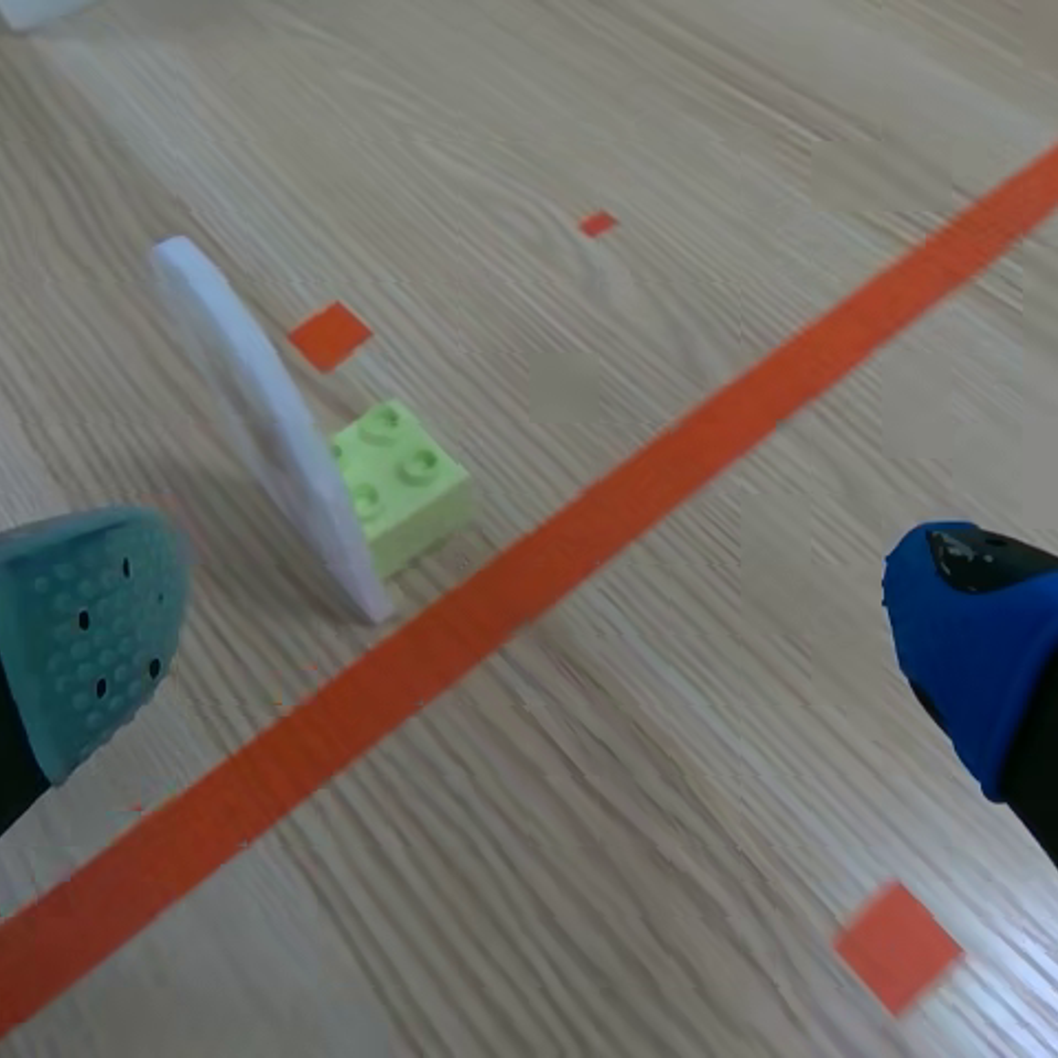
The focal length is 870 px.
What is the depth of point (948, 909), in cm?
17.7
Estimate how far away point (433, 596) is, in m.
0.21
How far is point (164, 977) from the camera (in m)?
0.17
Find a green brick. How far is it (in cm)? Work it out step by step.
Location: (400, 474)
Edge pixels: (355, 421), (435, 542)
Size in the image = √((435 − 355)² + (542 − 421)²) = 145 px
Physical size ≈ 3.6 cm
Depth = focal length × physical size ÷ size in the image = 870 × 3.6 ÷ 145 = 21.6 cm
